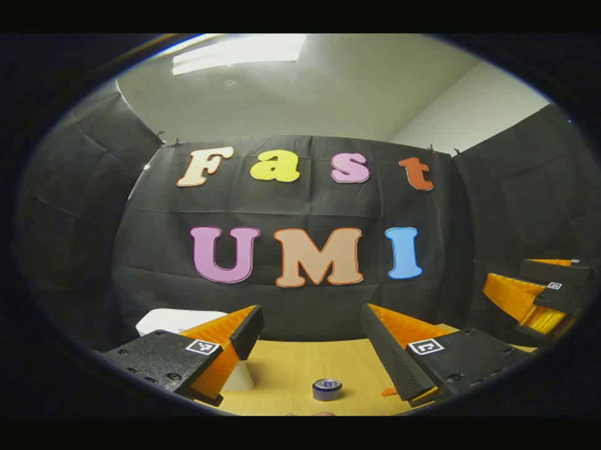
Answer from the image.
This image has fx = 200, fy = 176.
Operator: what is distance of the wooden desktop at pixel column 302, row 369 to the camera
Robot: 0.495m
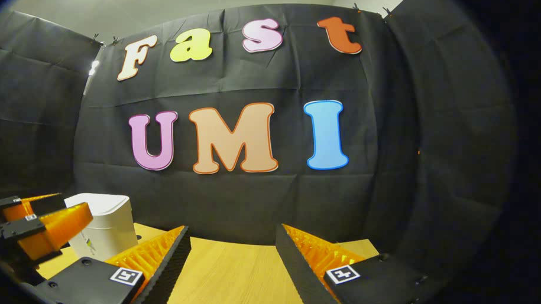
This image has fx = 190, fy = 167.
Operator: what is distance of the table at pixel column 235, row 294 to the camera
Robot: 0.403m
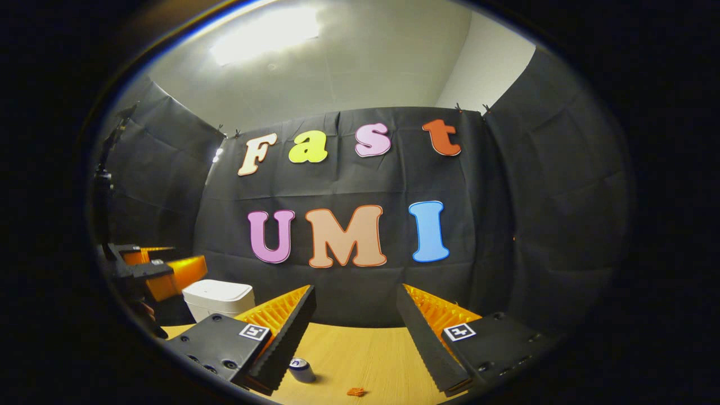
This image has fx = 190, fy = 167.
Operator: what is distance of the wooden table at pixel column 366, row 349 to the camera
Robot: 0.535m
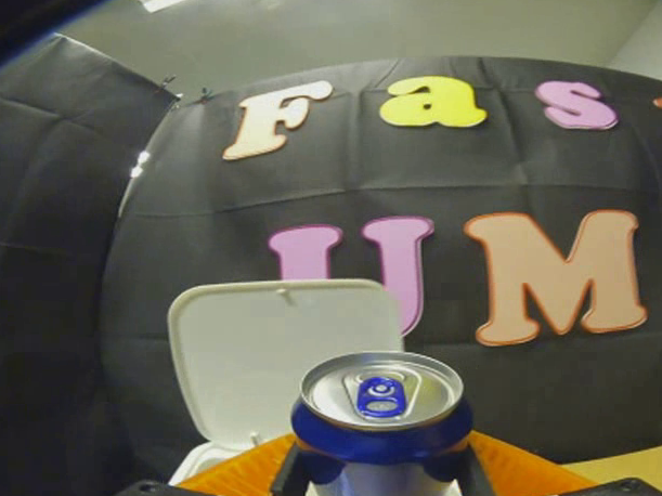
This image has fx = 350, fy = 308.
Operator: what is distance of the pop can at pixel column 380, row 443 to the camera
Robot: 0.089m
